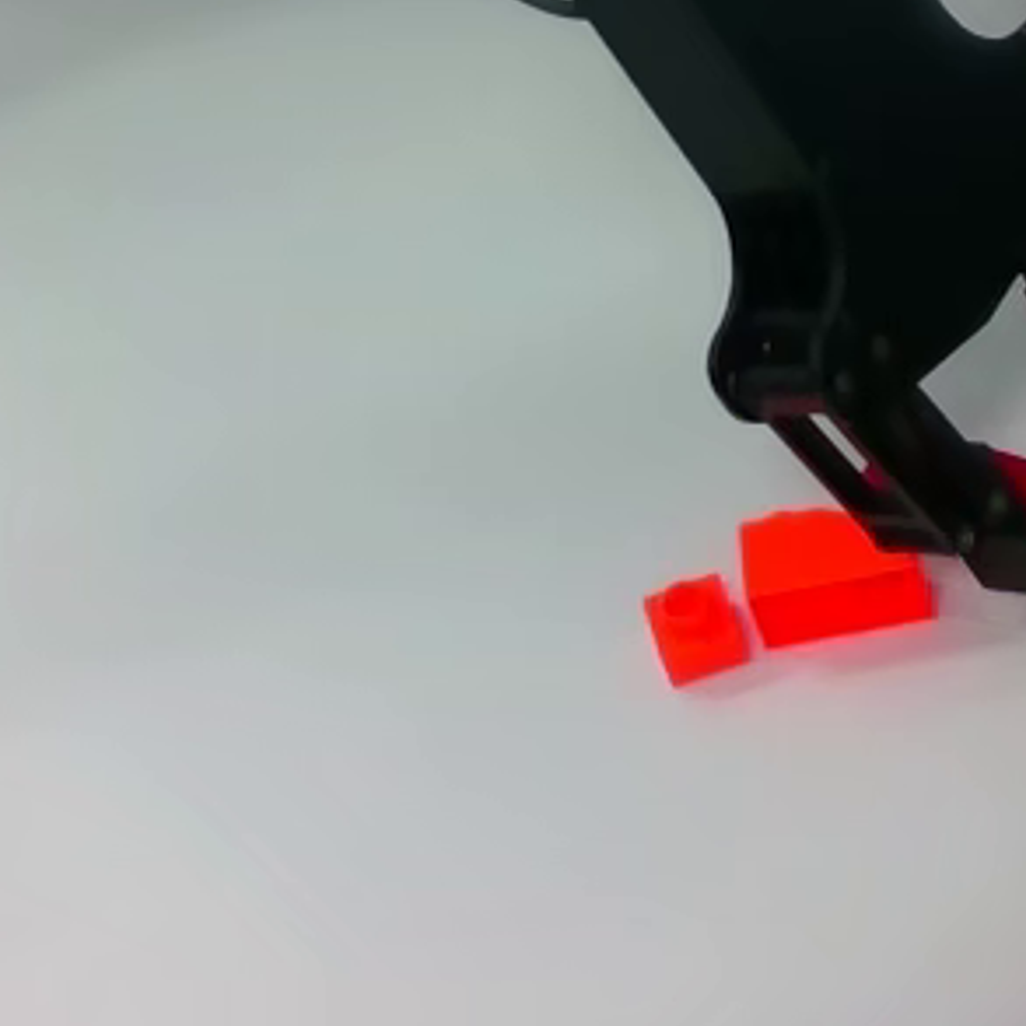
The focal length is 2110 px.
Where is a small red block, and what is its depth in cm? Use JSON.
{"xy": [814, 576], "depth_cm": 39.0}
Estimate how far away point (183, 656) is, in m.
0.455
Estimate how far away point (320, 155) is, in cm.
57.1
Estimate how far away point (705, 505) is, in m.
0.431
